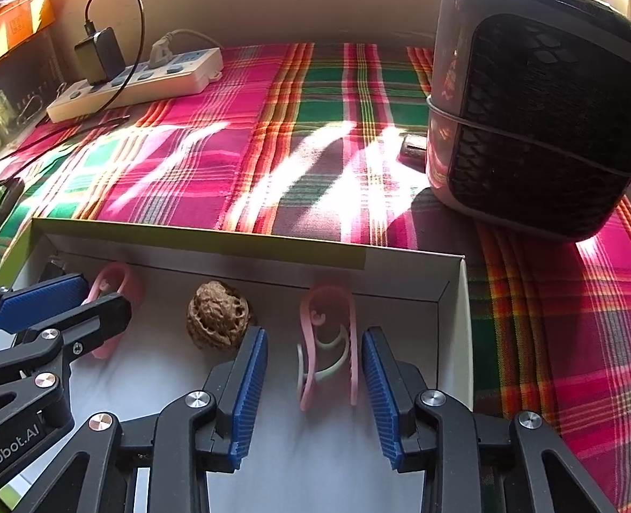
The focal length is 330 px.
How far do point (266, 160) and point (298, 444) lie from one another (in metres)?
0.168

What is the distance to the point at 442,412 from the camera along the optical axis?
7.2 cm

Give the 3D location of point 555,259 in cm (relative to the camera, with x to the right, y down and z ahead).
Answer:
(13.6, 0.2, 15.1)

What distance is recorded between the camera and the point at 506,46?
9.0 centimetres

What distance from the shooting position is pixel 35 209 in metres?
0.207

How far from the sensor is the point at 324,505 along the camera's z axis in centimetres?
9.6

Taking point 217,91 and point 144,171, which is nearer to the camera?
point 144,171

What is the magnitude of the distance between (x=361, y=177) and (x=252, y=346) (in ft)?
0.421

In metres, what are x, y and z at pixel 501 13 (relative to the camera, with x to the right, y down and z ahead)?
(0.069, -0.089, 0.082)

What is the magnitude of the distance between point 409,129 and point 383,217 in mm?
96

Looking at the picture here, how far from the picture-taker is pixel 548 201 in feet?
0.424

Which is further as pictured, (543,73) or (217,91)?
(217,91)

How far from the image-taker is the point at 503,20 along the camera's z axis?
3.28 inches

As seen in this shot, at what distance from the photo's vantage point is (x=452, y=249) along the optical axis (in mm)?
159

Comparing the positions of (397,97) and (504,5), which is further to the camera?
(397,97)

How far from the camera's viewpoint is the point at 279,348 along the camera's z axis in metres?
0.134

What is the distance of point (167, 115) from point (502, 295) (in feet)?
0.986

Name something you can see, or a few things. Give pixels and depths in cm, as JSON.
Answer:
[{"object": "walnut", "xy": [217, 315], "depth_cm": 11.6}, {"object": "box floor", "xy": [313, 483], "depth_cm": 10.2}]
